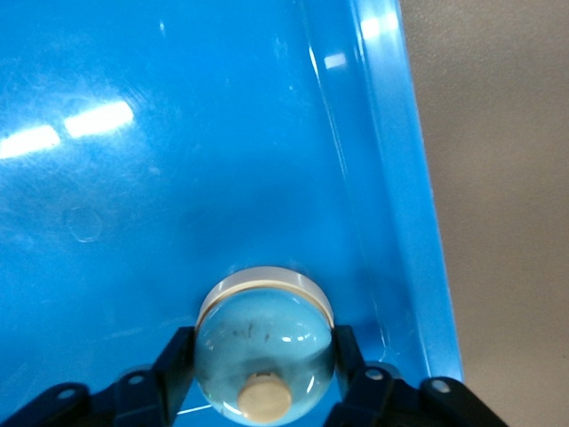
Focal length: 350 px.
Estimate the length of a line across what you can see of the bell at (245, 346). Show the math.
Actual size ~ 5.4 cm
Endpoints: (195, 346), (333, 346)
Size in pixels = 333 - 195 = 138 px
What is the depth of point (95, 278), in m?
0.156
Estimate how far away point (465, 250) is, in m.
0.154
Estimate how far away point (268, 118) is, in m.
0.135
